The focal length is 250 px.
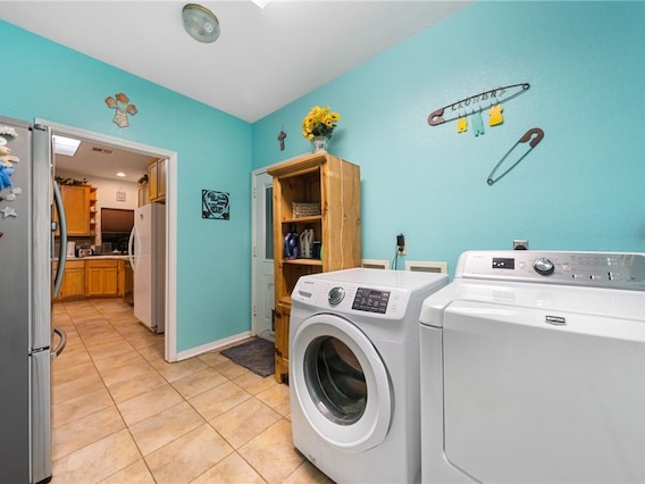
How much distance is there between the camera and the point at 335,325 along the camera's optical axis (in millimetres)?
1097

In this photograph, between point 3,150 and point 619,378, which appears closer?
point 619,378

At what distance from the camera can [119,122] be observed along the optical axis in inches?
86.0

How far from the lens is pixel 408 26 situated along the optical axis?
5.74ft

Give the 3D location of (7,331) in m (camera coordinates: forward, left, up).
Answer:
(1.11, 1.34, -0.38)

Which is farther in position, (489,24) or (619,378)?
(489,24)

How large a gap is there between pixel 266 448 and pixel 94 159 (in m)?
5.22

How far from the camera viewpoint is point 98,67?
2.08m

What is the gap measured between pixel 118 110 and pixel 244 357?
8.14 ft

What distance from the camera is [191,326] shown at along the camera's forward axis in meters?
2.62

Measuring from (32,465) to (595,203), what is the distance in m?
2.95

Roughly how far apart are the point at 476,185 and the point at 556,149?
403 millimetres

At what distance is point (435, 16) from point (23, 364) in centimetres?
295

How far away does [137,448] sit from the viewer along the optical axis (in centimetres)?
144

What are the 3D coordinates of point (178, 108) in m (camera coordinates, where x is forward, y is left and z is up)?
(2.53, 1.41, 1.31)

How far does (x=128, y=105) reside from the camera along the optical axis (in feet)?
7.32

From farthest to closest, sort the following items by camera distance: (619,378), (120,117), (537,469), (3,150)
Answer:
(120,117) > (3,150) > (537,469) > (619,378)

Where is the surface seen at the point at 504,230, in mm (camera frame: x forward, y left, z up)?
(1475, -1082, 71)

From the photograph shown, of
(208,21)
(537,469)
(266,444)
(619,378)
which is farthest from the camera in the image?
(208,21)

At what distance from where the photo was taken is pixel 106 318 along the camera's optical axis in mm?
3882

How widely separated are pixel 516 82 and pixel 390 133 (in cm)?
79

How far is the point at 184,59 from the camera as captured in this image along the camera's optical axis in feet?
6.81

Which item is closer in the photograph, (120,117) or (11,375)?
(11,375)
